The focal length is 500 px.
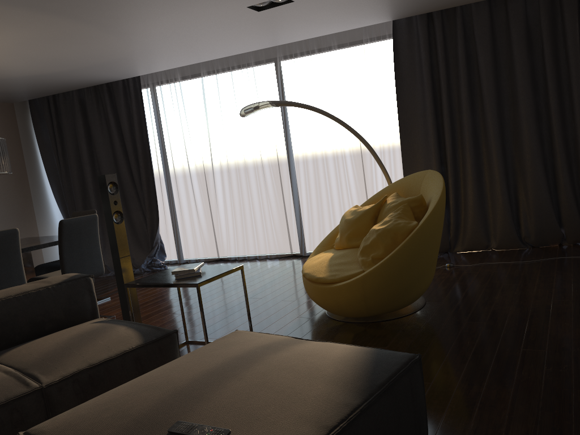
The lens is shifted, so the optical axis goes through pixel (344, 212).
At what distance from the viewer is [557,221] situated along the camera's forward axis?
507 centimetres

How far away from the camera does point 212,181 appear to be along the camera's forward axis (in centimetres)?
664

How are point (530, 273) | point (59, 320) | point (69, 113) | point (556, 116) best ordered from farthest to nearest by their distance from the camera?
1. point (69, 113)
2. point (556, 116)
3. point (530, 273)
4. point (59, 320)

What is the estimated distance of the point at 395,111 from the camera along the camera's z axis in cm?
570

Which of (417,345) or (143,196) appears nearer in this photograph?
(417,345)

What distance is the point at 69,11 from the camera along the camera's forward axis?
3.68 meters

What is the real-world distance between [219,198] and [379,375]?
5.16 metres

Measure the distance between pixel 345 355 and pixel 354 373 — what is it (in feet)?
0.55

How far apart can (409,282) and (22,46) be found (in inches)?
156

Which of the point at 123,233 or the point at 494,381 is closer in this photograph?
the point at 494,381

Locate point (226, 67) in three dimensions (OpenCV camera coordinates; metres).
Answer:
(-1.50, -1.84, 6.31)

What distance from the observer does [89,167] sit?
6922 millimetres

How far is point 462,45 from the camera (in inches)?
196

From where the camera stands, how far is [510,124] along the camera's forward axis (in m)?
5.08

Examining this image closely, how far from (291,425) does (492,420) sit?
1035 millimetres

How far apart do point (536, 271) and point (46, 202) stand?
6.77m

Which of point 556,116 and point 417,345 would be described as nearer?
point 417,345

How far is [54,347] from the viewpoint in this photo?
7.99 feet

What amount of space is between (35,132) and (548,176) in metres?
6.95

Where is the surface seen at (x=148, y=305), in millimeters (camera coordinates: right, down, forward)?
(-1920, 902, 4862)

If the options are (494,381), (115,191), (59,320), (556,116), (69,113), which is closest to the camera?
(494,381)

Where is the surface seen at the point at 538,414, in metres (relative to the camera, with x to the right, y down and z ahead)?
(0.83, 0.86, 2.12)

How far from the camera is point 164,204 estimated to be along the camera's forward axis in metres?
6.86
